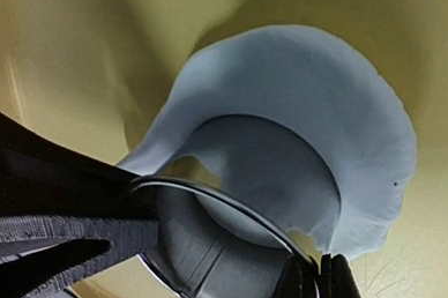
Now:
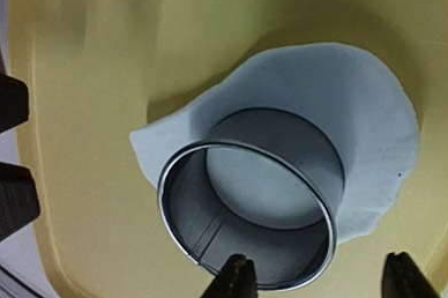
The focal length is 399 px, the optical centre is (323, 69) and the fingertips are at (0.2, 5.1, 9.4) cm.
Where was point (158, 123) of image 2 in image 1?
[136, 145]
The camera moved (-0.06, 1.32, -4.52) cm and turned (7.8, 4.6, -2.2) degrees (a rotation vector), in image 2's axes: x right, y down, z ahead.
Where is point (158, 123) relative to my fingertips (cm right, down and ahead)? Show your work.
In image 1: (136, 145)
Lens distortion: significant, but it mostly cancels in the depth
Without the rotation = (136, 145) rotated by (-7.8, -4.6, 2.2) degrees = (83, 199)
Shift in y = 199 − 123 = 76 px
Pixels from centre = 199 − 69 = 130 px
Depth = (focal length × move down − pixels from centre × move ahead) / shift = (399 × 1.32 − 130 × (-4.52)) / 76 = (526.68 − (-587.6)) / 76 = 1114.28 / 76 = 14.7 cm
Right of the camera ≈ -6.5 cm
Down from the camera ≈ 2.1 cm
From the fingertips = (right, down, depth) − fingertips = (-6.5, 2.1, 14.7) − (0.2, 5.1, 9.4) = (-6.7, -3.0, 5.3) cm
Between the fingers? no
